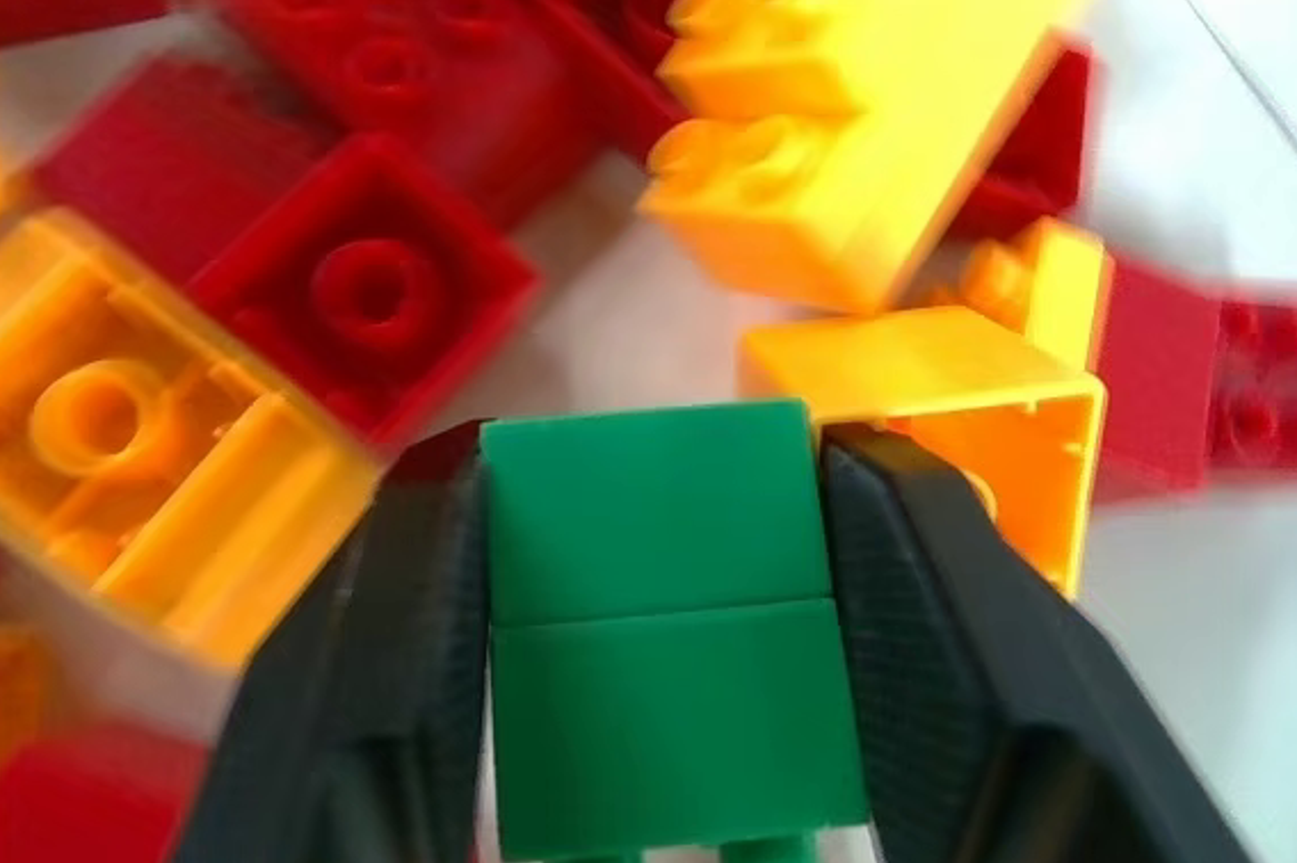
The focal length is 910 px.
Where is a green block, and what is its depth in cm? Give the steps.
Position in the image: (667, 665)
Edge pixels: (495, 770), (854, 735)
Apparent size = √((854 - 495)² + (770 - 735)²) = 361 px
True size ≈ 3.2 cm
Depth = focal length · true size / apparent size = 910 · 3.2 / 361 = 8.1 cm
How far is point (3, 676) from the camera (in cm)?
10.4
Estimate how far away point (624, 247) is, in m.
0.133
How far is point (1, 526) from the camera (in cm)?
9.0
